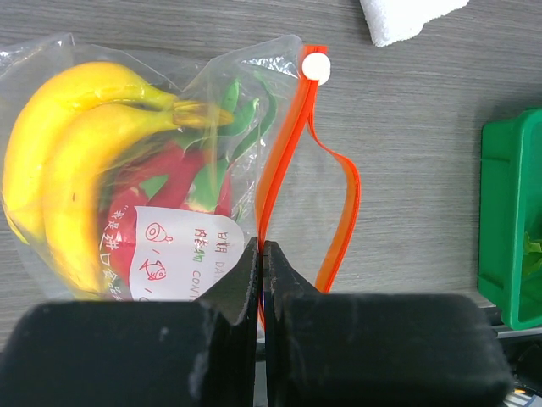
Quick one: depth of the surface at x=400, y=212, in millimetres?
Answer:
373 mm.
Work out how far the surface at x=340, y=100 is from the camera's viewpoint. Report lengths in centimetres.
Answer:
32.4 cm.
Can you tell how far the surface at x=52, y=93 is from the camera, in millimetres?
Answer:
221 mm.
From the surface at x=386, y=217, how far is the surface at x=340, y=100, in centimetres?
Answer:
13.9 cm.
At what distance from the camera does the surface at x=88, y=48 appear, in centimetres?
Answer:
26.4 cm.
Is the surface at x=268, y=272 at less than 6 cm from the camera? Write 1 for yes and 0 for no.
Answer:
0
